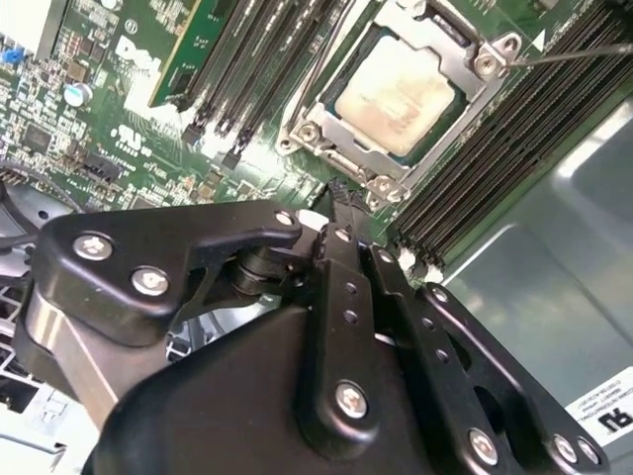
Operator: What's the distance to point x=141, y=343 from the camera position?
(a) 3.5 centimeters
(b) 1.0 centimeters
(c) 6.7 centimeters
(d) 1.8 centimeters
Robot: (c)
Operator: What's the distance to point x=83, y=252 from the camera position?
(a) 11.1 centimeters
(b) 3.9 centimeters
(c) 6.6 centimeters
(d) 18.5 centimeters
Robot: (c)
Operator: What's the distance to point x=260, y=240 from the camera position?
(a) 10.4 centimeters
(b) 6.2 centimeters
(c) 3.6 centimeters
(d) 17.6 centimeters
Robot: (a)
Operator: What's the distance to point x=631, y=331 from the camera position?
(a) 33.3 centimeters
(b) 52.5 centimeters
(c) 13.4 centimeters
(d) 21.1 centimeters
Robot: (c)
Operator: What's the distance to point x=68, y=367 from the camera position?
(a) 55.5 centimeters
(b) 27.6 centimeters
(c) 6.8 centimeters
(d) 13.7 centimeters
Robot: (c)
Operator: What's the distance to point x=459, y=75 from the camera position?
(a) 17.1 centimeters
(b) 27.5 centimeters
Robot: (a)
